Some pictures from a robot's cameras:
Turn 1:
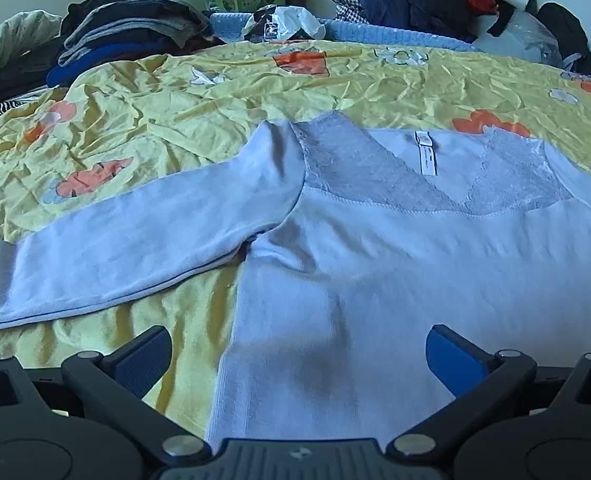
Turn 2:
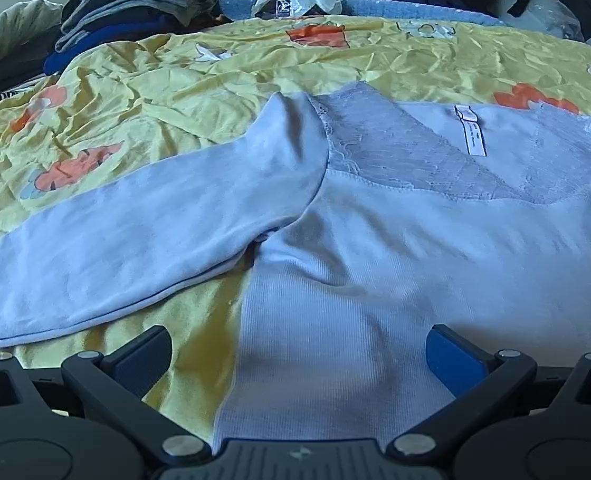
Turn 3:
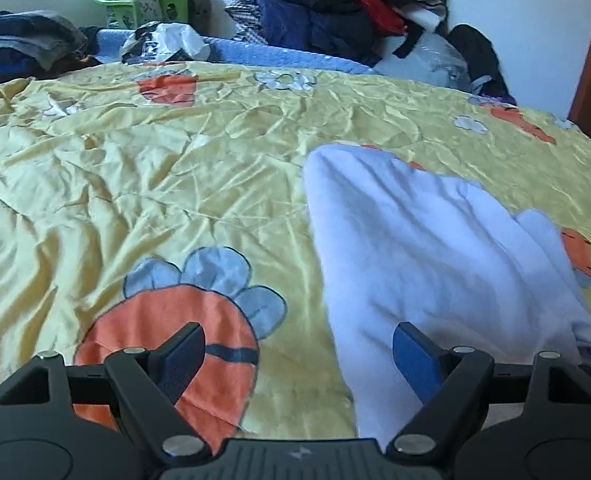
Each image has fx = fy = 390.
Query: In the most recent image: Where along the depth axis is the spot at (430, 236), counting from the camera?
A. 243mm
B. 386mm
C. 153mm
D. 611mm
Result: A.
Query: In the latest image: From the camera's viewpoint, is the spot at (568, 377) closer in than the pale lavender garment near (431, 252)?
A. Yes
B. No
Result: A.
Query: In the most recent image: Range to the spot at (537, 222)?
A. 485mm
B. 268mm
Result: B.
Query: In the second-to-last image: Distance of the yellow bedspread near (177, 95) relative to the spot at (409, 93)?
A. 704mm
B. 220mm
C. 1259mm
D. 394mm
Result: B.
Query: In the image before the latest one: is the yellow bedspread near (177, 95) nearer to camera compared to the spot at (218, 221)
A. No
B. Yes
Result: A.
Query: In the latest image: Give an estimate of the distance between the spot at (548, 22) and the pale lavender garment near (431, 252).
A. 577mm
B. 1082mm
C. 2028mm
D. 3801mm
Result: C.
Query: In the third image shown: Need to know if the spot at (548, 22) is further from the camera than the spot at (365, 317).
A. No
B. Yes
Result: B.
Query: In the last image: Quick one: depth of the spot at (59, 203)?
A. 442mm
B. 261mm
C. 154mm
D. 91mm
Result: B.
